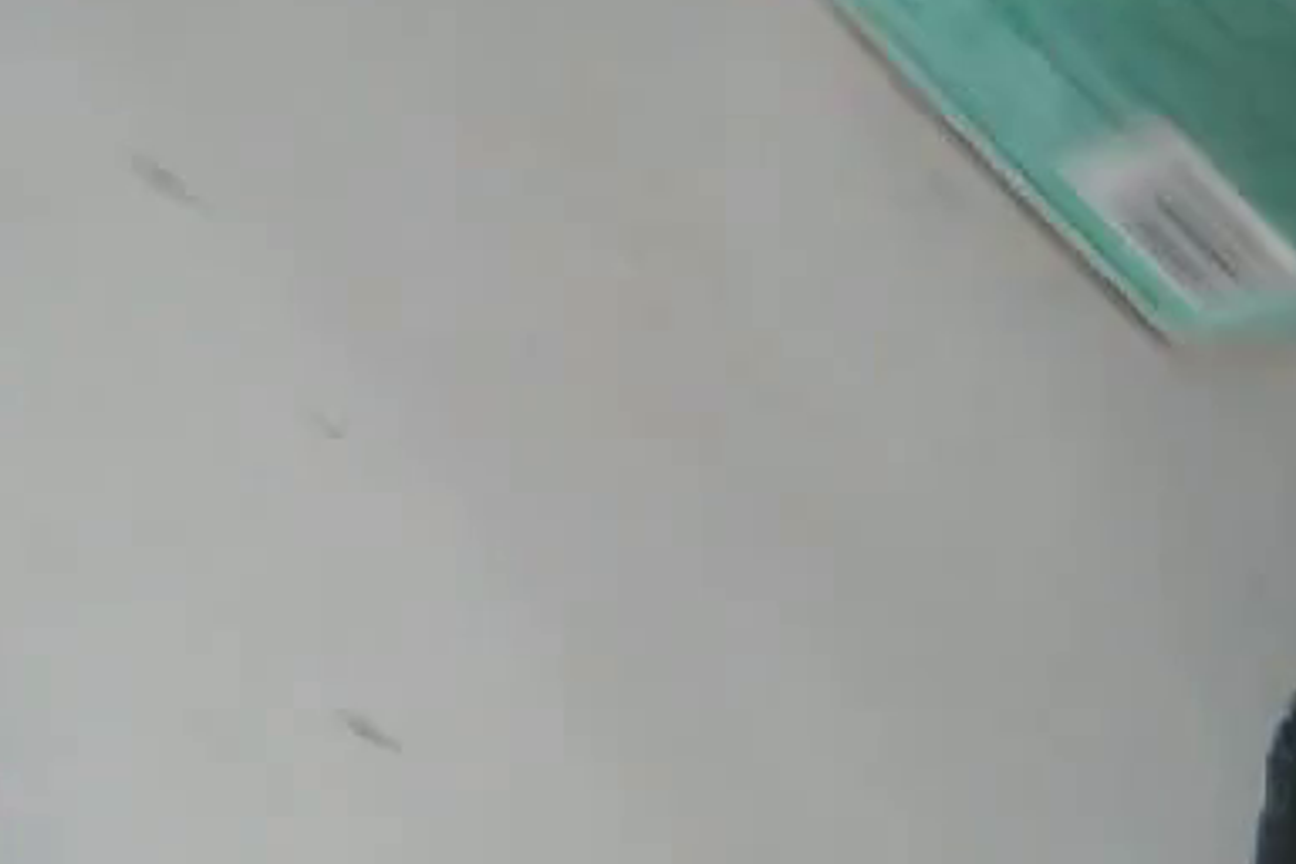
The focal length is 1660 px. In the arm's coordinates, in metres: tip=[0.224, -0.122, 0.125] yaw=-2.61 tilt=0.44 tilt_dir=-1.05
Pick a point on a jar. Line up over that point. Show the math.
Jar: at (1159, 102)
Where the gripper would land: (619, 652)
Error right in the picture ≈ 0.053 m
Error up in the picture ≈ 0.061 m
Picture right, in the arm's axes = (cos(yaw), sin(yaw)) = (cos(-2.61), sin(-2.61)) = (-0.862, -0.507)
Picture up, in the arm's axes = (-sin(yaw), cos(yaw)) = (0.507, -0.862)
Move = error right × picture right + error up × picture up = 0.053 × (-0.862, -0.507) + 0.061 × (0.507, -0.862) = (-0.015, -0.079) m
Goal = tip + move = (0.224, -0.122) + (-0.015, -0.079) = (0.209, -0.201) m
Distance to move = √((-0.015)² + (-0.079)²) = 0.080 m
Lined up before moving (within 0.02 m)? 0.080 ≥ 0.02, so no
